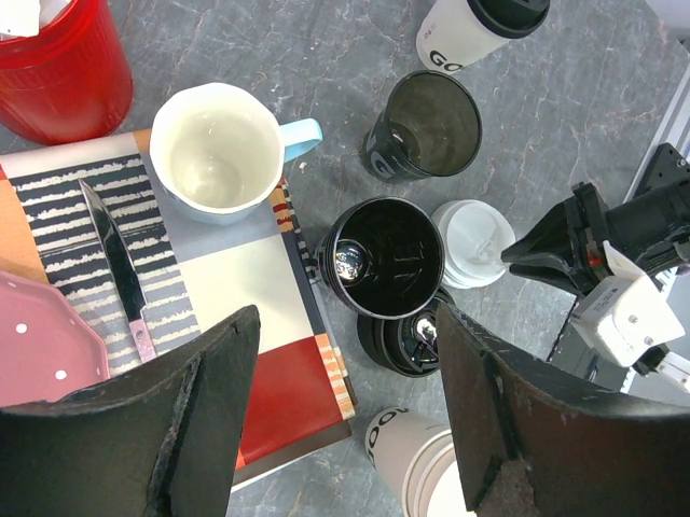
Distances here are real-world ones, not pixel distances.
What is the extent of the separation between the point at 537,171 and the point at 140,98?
0.425m

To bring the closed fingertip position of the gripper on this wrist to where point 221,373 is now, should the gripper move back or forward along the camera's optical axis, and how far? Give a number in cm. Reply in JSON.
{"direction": "back", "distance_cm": 4.3}

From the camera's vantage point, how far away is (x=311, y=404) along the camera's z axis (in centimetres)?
38.3

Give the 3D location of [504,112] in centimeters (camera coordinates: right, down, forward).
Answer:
(17.6, -17.0, 48.6)

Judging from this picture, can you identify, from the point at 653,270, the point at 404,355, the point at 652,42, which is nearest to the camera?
the point at 653,270

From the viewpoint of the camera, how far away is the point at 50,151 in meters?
0.322

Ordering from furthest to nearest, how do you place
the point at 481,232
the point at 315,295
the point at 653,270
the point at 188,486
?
the point at 481,232 > the point at 315,295 > the point at 653,270 > the point at 188,486

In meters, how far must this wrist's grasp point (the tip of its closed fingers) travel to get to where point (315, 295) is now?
0.246

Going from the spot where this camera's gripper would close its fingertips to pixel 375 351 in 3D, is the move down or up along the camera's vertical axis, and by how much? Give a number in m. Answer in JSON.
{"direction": "down", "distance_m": 0.064}

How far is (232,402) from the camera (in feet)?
0.377

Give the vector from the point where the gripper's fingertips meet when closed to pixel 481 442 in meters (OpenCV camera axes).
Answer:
(0.031, 0.022, -0.055)

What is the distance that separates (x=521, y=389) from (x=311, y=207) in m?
0.341

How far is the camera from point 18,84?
23.1 cm

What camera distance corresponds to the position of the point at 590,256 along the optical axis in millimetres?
296

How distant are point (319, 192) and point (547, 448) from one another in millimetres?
361

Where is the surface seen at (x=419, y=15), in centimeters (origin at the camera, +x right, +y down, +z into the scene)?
(7.4, -26.5, 45.4)

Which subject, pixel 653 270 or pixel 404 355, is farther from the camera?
pixel 404 355

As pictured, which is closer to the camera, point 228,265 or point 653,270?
point 653,270

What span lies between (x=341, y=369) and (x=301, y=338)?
0.050 metres

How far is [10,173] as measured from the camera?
313 millimetres

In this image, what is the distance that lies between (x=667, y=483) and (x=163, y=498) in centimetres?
7.7

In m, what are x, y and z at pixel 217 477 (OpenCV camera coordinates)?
(-0.033, 0.054, 0.103)

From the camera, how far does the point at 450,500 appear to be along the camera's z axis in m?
0.273

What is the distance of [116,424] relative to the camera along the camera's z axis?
6.1 cm

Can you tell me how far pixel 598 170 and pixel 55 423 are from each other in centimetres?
61.1

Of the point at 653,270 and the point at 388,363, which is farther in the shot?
the point at 388,363

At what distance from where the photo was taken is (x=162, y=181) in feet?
0.826
